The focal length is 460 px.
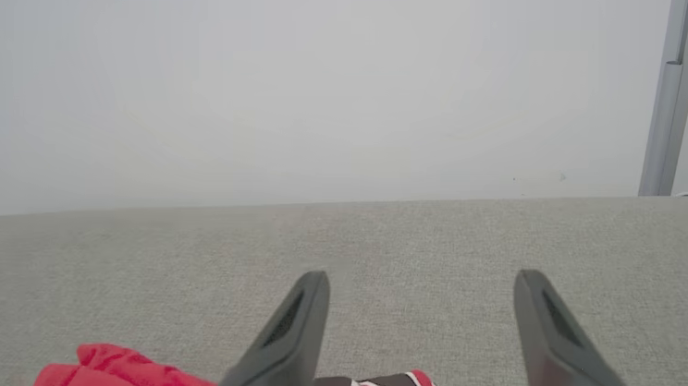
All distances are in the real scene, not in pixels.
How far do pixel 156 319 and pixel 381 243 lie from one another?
6.74 inches

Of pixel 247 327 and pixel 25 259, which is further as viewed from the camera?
pixel 25 259

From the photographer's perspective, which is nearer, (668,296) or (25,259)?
(668,296)

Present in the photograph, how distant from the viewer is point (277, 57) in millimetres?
606

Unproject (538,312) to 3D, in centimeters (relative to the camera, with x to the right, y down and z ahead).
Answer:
(3.8, 2.4, 8.5)

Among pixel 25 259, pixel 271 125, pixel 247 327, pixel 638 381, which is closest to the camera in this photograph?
pixel 638 381

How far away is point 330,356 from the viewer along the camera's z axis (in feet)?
0.90

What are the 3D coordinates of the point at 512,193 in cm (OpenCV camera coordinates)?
(23.7, 0.1, 62.3)

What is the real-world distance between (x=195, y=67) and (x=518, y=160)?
44.0 cm

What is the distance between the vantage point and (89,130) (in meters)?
0.69

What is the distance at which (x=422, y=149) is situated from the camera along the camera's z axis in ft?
2.04

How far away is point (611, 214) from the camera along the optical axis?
380mm

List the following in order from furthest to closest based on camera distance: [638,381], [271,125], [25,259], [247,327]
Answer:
[271,125], [25,259], [247,327], [638,381]

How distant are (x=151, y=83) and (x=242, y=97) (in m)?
0.12

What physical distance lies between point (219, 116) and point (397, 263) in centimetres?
39.8

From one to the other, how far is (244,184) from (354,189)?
16.0 cm

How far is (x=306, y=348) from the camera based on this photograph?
89 millimetres

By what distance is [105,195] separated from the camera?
2.423 ft

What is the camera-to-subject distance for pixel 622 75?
52.6 centimetres

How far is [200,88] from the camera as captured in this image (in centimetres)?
63.8

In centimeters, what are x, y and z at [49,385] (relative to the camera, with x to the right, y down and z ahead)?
(-14.0, 9.2, 23.6)

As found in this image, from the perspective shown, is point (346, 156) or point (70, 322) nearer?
point (70, 322)

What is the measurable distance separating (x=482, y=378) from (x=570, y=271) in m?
0.12
